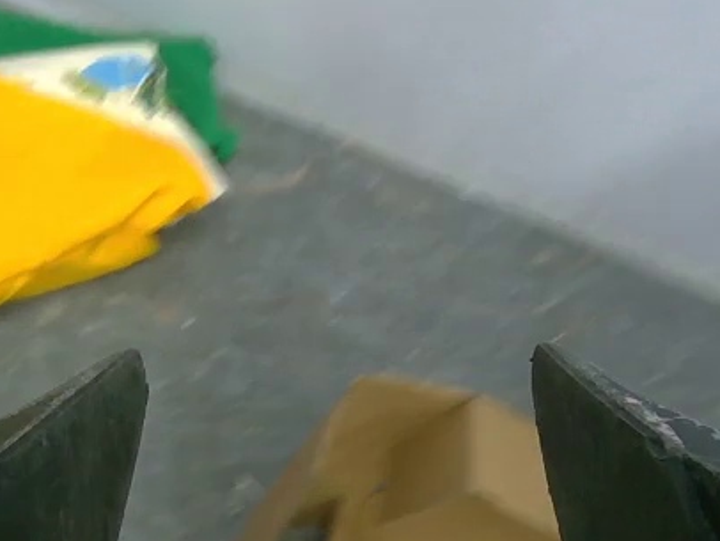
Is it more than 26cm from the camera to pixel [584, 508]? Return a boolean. false
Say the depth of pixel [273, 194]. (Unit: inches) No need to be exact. About 25in.
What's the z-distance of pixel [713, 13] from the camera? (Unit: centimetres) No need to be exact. Estimated at 59cm.
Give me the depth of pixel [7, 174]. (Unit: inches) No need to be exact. Maybe 18in.
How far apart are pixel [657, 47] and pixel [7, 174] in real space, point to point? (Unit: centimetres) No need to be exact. Estimated: 54cm.
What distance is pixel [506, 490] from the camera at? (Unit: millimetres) Roughly 330mm from the viewpoint.
